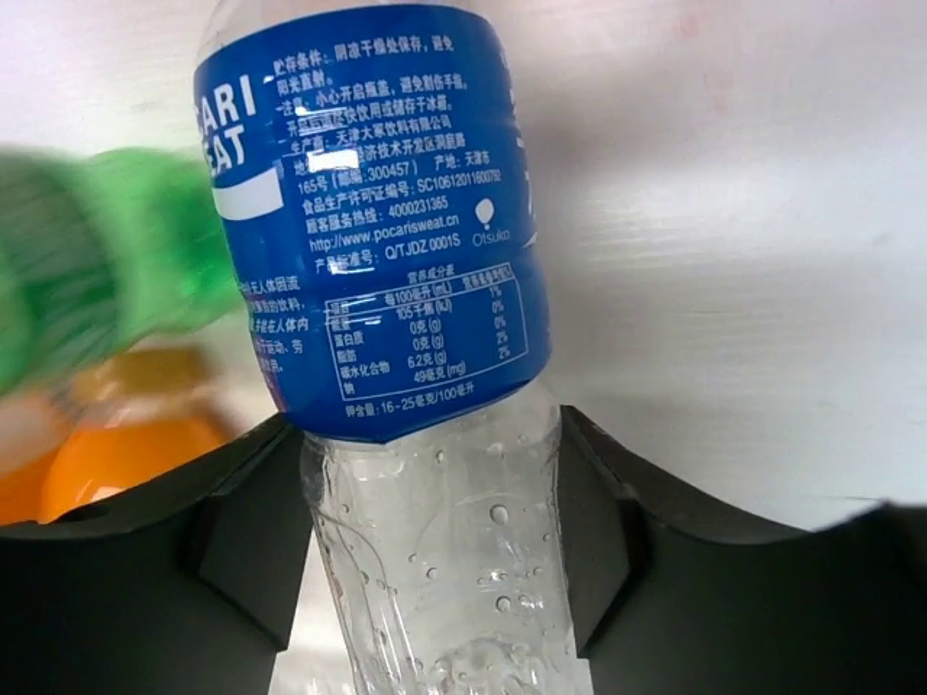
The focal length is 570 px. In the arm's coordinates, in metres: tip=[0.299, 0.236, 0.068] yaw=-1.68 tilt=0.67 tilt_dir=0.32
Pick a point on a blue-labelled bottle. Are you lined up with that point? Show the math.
Blue-labelled bottle: at (365, 148)
Spot straight below the gripper: (494, 361)
Offset right in the image: about 0.002 m
Offset up in the image: about 0.065 m
Image right, in the arm's axes = (cos(yaw), sin(yaw)) = (cos(-1.68), sin(-1.68)) = (-0.109, -0.994)
Image up, in the arm's axes = (-sin(yaw), cos(yaw)) = (0.994, -0.109)
Move = offset right * image right + offset up * image up = 0.002 * (-0.109, -0.994) + 0.065 * (0.994, -0.109) = (0.064, -0.009) m
New position = tip + move = (0.299, 0.236) + (0.064, -0.009) = (0.363, 0.227) m
Distance to move = sqrt(0.064^2 + (-0.009)^2) = 0.065 m
Lined up (within 0.02 m)? 0.065 >= 0.02, so no
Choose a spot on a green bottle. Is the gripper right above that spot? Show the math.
Green bottle: at (113, 252)
Spot straight below the gripper: (494, 361)
Offset right in the image: about -0.083 m
Offset up in the image: about 0.042 m
Image right, in the arm's axes = (cos(yaw), sin(yaw)) = (cos(-1.68), sin(-1.68)) = (-0.109, -0.994)
Image up, in the arm's axes = (-sin(yaw), cos(yaw)) = (0.994, -0.109)
Move = offset right * image right + offset up * image up = -0.083 * (-0.109, -0.994) + 0.042 * (0.994, -0.109) = (0.051, 0.078) m
New position = tip + move = (0.299, 0.236) + (0.051, 0.078) = (0.350, 0.314) m
Distance to move = sqrt(0.051^2 + 0.078^2) = 0.093 m
Lined up (within 0.02 m)? 0.093 >= 0.02, so no
